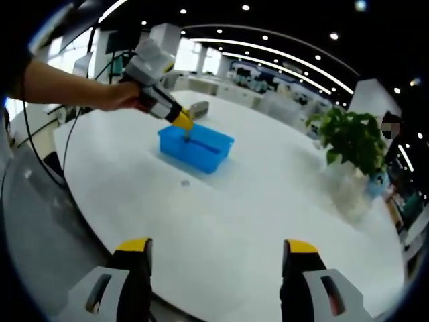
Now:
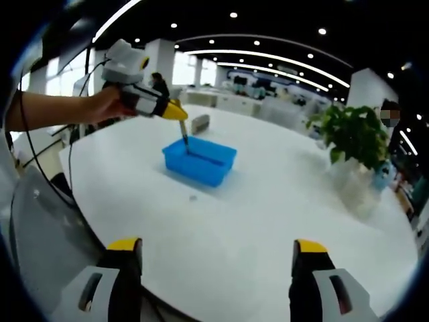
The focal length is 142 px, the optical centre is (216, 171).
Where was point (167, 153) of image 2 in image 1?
[162, 135]
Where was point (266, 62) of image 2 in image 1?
[272, 57]
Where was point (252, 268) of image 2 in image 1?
[241, 261]
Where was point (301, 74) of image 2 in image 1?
[306, 73]
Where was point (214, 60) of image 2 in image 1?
[220, 49]
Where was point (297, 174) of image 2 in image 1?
[292, 170]
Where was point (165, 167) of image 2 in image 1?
[160, 149]
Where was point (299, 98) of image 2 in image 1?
[301, 97]
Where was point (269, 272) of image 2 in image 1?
[258, 266]
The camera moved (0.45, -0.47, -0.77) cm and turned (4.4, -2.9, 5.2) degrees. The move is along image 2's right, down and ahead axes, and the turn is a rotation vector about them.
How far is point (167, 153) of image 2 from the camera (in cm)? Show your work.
In image 1: (162, 135)
Lens distortion: small
Corrected for the turn = (162, 135) rotated by (-4.4, 2.9, -5.2) degrees = (168, 151)
Shift in y = 151 - 153 = -2 px, too small to triangulate
Depth: about 34.2 cm
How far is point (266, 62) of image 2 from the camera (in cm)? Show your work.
In image 1: (272, 57)
Lens distortion: too large to triangulate
Depth: about 377.6 cm
